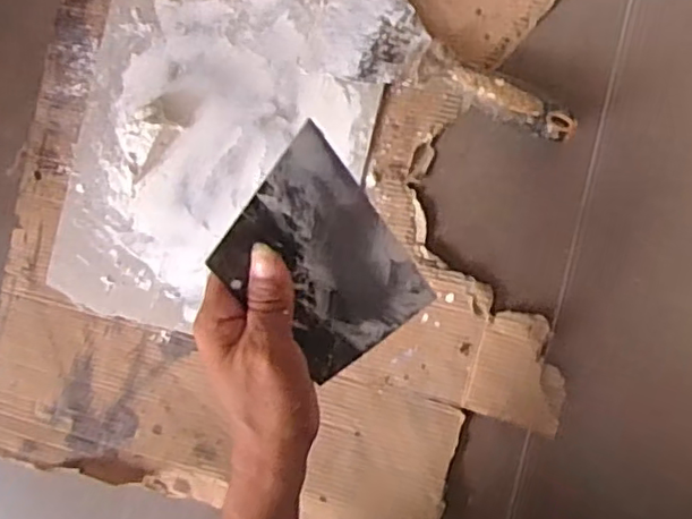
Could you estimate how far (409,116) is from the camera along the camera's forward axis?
21.17 inches

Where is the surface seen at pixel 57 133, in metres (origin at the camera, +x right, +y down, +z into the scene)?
(-0.247, -0.108, 0.584)

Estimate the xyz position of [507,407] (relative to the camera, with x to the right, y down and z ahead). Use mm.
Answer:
(121, 111, 529)

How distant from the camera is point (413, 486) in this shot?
0.536m

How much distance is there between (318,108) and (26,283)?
297 millimetres

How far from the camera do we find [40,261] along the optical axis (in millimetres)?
587

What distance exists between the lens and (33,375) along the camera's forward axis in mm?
585

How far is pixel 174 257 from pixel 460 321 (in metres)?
0.233

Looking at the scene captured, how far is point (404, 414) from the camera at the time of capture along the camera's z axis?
54.0cm

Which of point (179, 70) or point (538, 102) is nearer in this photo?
point (538, 102)

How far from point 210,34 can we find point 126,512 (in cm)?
42.1

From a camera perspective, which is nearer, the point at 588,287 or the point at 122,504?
the point at 588,287

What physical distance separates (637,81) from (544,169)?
92 mm

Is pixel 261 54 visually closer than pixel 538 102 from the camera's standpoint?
No

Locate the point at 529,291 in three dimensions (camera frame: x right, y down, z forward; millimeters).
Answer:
(136, 24, 525)

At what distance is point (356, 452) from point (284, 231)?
0.224 meters

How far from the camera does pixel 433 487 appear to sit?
534 mm

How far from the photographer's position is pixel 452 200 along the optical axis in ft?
1.757

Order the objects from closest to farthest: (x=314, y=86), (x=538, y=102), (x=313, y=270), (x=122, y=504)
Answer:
1. (x=313, y=270)
2. (x=538, y=102)
3. (x=314, y=86)
4. (x=122, y=504)

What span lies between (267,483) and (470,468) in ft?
0.677

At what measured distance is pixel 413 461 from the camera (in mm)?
538

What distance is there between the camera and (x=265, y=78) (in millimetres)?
548

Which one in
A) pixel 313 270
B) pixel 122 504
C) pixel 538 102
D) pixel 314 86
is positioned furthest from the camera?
pixel 122 504
